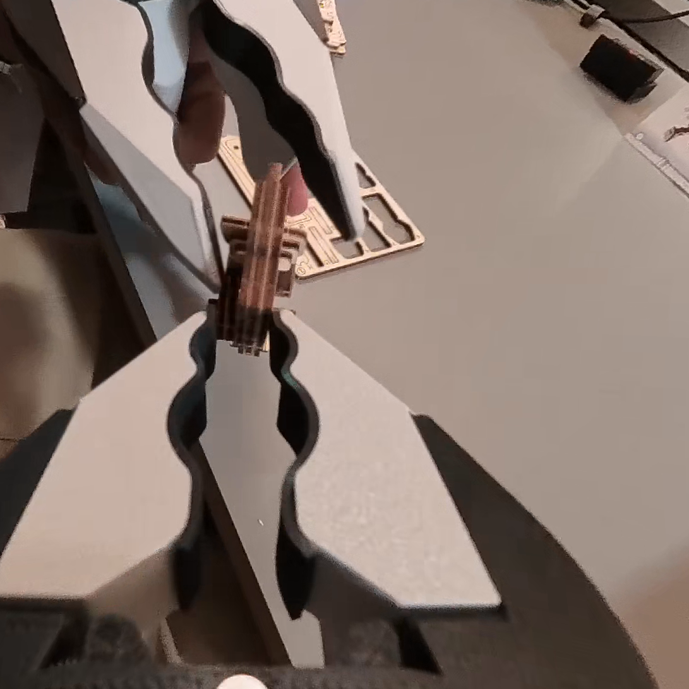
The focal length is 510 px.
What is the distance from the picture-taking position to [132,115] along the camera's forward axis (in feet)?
0.448

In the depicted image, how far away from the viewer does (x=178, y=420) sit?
0.293 ft

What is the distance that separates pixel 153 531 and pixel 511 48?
554 mm

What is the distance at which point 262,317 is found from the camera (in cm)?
13.1

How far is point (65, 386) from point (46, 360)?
19mm

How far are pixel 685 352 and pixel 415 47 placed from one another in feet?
1.023

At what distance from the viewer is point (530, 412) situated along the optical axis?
27.9 cm

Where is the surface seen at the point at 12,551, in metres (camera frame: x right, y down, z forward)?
(-0.045, 0.028, 0.060)

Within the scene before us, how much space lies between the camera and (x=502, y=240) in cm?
34.9

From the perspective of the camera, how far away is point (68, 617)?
5.5cm

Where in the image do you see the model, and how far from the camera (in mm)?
[259,250], 127 mm

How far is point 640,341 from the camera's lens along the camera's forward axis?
0.337m

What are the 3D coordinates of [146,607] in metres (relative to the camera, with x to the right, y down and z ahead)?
(-0.028, 0.036, 0.064)

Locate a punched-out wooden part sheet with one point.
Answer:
(374, 237)

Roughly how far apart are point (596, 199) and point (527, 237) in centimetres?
8.5

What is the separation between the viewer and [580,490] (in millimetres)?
263
